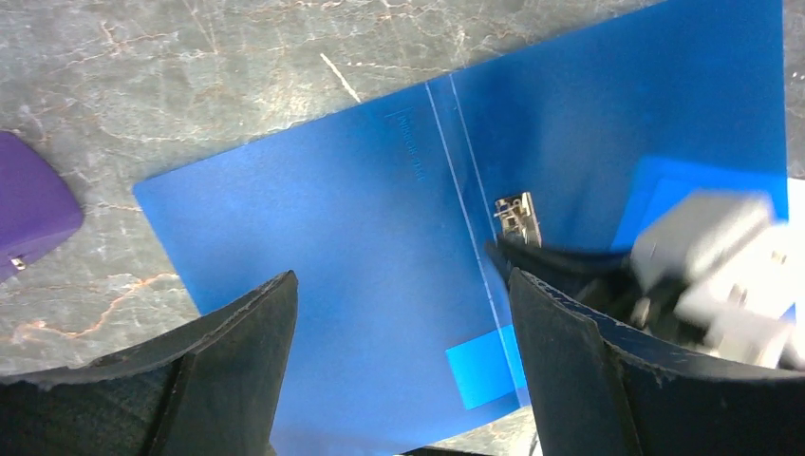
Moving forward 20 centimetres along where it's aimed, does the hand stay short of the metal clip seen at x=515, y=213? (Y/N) N
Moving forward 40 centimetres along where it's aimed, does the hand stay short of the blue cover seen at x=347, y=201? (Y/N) N
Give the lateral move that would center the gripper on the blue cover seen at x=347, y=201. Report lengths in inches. Left: 1.8 inches
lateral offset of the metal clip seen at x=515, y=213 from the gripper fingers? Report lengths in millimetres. Right: 90 millimetres
